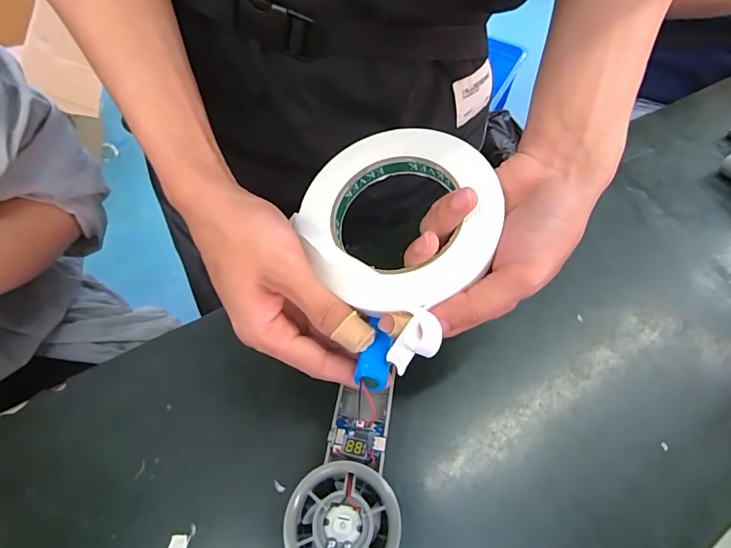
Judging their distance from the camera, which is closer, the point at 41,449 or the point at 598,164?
the point at 598,164

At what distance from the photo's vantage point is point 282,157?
1.132ft

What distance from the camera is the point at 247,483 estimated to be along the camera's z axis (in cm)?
26.1

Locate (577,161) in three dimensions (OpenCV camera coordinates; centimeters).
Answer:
(11.6, -6.1, 22.7)

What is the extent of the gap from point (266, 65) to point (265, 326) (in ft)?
0.630

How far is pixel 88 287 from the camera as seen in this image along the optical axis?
49.4 cm

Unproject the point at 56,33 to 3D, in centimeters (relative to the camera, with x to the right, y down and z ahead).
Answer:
(-82.2, -64.1, 110.6)

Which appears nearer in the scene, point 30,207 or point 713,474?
point 713,474

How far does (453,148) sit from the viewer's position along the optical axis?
256 mm

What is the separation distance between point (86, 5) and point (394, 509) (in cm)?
31.1

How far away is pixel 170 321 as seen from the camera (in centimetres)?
51.9

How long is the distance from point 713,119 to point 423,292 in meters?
0.574

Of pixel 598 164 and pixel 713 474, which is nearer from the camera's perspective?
pixel 598 164

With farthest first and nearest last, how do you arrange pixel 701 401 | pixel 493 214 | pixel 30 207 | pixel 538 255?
pixel 30 207 > pixel 701 401 > pixel 493 214 > pixel 538 255

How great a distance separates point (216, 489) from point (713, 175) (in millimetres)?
541

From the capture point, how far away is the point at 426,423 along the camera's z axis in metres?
0.369

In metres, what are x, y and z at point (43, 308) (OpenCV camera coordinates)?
(-0.316, 0.034, 0.408)

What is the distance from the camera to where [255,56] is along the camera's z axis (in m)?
0.292

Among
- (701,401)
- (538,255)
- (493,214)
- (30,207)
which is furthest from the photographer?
(30,207)

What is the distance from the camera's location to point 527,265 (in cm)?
21.1

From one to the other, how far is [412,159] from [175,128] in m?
0.138

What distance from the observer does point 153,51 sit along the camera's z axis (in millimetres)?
232

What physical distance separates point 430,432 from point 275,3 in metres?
0.344
